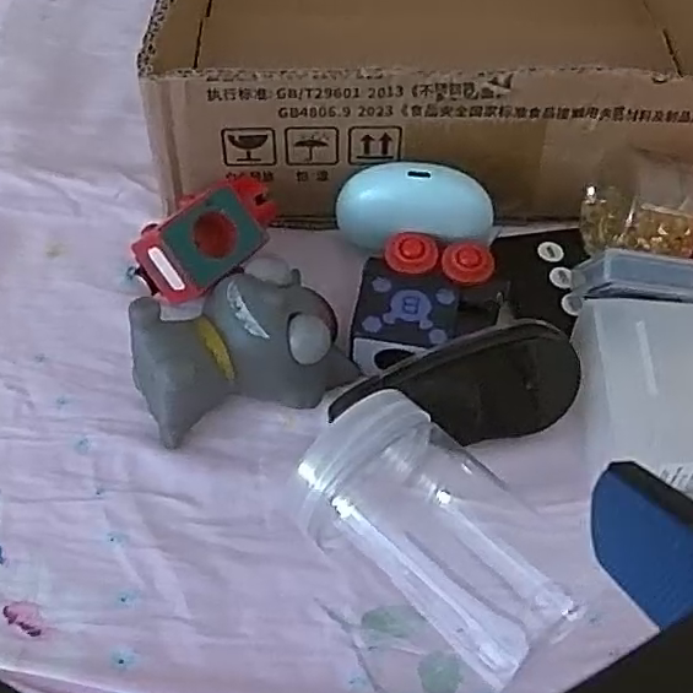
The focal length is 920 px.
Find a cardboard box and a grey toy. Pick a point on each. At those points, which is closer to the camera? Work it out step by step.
Cardboard box: pixel (499, 12), depth ≈ 47.0 cm
Grey toy: pixel (260, 334), depth ≈ 29.7 cm
Compare the depths: 29.7 < 47.0
Answer: grey toy
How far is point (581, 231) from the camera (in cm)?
35.0
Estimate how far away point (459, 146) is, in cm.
34.7
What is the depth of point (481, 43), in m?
0.444
